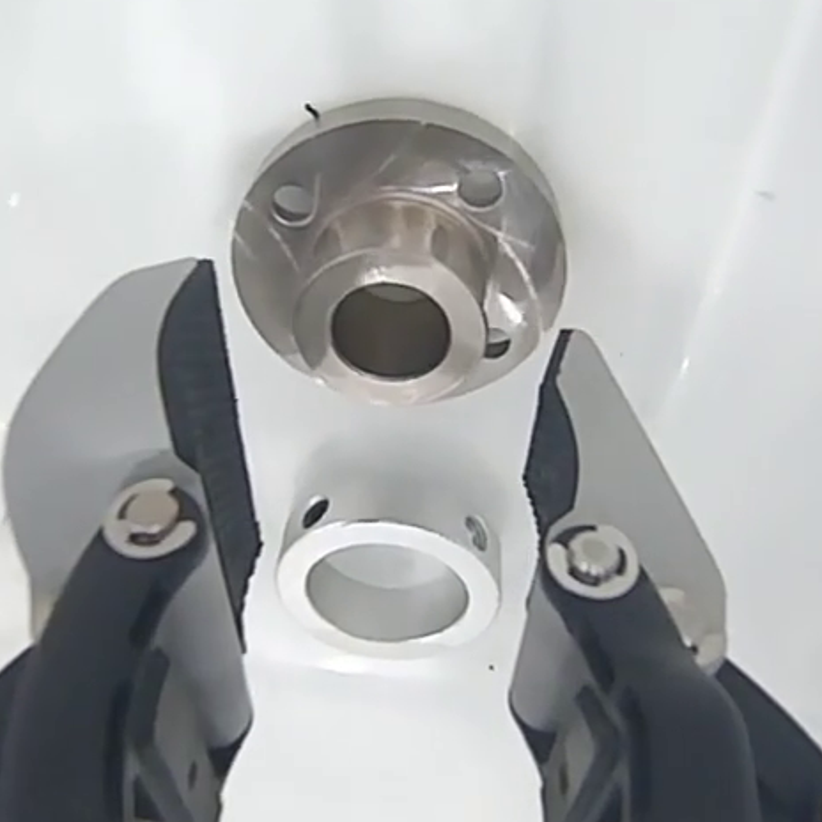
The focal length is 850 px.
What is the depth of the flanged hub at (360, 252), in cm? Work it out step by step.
Actual size ≈ 5.2 cm
Endpoints: (231, 252), (566, 252)
Size in pixels = 566 − 231 = 335 px
Distance = focal length × actual size ÷ size in pixels = 850 × 5.2 ÷ 335 = 13.2 cm
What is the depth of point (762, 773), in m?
0.08
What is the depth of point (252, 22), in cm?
12.7
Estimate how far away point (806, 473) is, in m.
0.17
